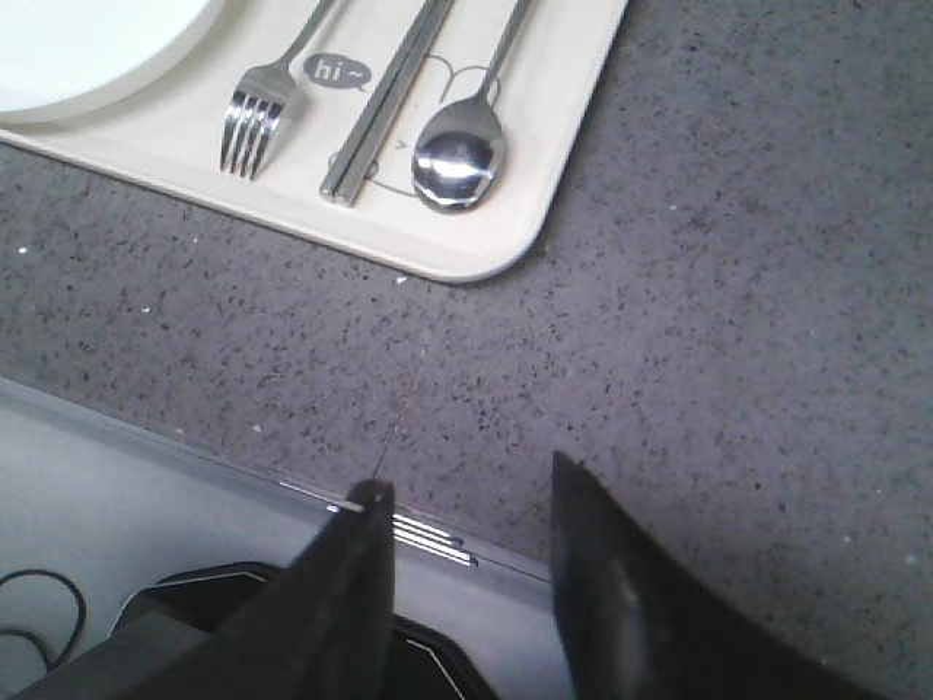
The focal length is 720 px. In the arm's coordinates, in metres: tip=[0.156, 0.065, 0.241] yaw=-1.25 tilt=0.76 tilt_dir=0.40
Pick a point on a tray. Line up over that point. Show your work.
Tray: at (153, 139)
Where the gripper would land: (514, 585)
Gap right in the picture ≈ -0.147 m
Gap up in the picture ≈ 0.188 m
Picture right, in the arm's axes = (cos(yaw), sin(yaw)) = (cos(-1.25), sin(-1.25)) = (0.315, -0.949)
Picture up, in the arm's axes = (-sin(yaw), cos(yaw)) = (0.949, 0.315)
Move = gap right · picture right + gap up · picture up = -0.147 · (0.315, -0.949) + 0.188 · (0.949, 0.315) = (0.132, 0.199) m
New position = tip + move = (0.156, 0.065) + (0.132, 0.199) = (0.288, 0.264) m
Length of the move = √(0.132² + 0.199²) = 0.239 m
Already lined up (within 0.02 m)? 0.239 ≥ 0.02, so no
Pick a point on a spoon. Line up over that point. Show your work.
Spoon: at (458, 159)
Where the gripper would land: (514, 585)
Gap right in the picture ≈ -0.014 m
Gap up in the picture ≈ 0.164 m
Picture right, in the arm's axes = (cos(yaw), sin(yaw)) = (cos(-1.25), sin(-1.25)) = (0.315, -0.949)
Picture up, in the arm's axes = (-sin(yaw), cos(yaw)) = (0.949, 0.315)
Move = gap right · picture right + gap up · picture up = -0.014 · (0.315, -0.949) + 0.164 · (0.949, 0.315) = (0.151, 0.065) m
New position = tip + move = (0.156, 0.065) + (0.151, 0.065) = (0.307, 0.130) m
Length of the move = √(0.151² + 0.065²) = 0.164 m
Already lined up (within 0.02 m)? 0.164 ≥ 0.02, so no
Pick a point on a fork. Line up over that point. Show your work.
Fork: at (264, 88)
Where the gripper would land: (514, 585)
Gap right in the picture ≈ -0.093 m
Gap up in the picture ≈ 0.199 m
Picture right, in the arm's axes = (cos(yaw), sin(yaw)) = (cos(-1.25), sin(-1.25)) = (0.315, -0.949)
Picture up, in the arm's axes = (-sin(yaw), cos(yaw)) = (0.949, 0.315)
Move = gap right · picture right + gap up · picture up = -0.093 · (0.315, -0.949) + 0.199 · (0.949, 0.315) = (0.160, 0.151) m
New position = tip + move = (0.156, 0.065) + (0.160, 0.151) = (0.316, 0.216) m
Length of the move = √(0.160² + 0.151²) = 0.220 m
Already lined up (within 0.02 m)? 0.220 ≥ 0.02, so no
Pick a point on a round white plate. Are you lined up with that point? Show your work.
Round white plate: at (73, 54)
Where the gripper would land: (514, 585)
Gap right in the picture ≈ -0.188 m
Gap up in the picture ≈ 0.233 m
Picture right, in the arm's axes = (cos(yaw), sin(yaw)) = (cos(-1.25), sin(-1.25)) = (0.315, -0.949)
Picture up, in the arm's axes = (-sin(yaw), cos(yaw)) = (0.949, 0.315)
Move = gap right · picture right + gap up · picture up = -0.188 · (0.315, -0.949) + 0.233 · (0.949, 0.315) = (0.162, 0.252) m
New position = tip + move = (0.156, 0.065) + (0.162, 0.252) = (0.318, 0.317) m
Length of the move = √(0.162² + 0.252²) = 0.300 m
Lined up (within 0.02 m)? 0.300 ≥ 0.02, so no
